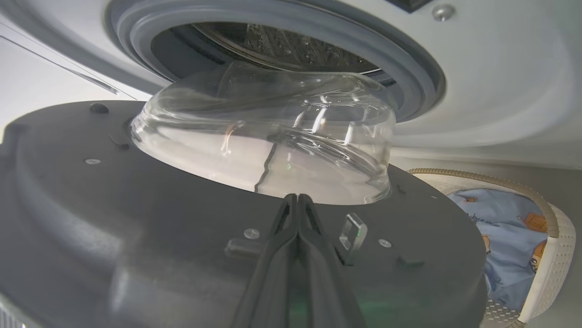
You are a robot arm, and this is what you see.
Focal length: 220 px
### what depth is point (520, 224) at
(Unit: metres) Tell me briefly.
The range from the camera to point (520, 224) is 0.314 metres.

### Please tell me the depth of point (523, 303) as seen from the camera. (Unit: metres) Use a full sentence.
The distance between the camera and point (523, 303) comes out to 0.303 metres.

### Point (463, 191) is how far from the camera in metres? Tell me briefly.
The camera is separated from point (463, 191) by 0.473 metres.

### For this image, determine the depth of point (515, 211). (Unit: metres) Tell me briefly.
The z-distance from the camera to point (515, 211) is 0.335 metres.

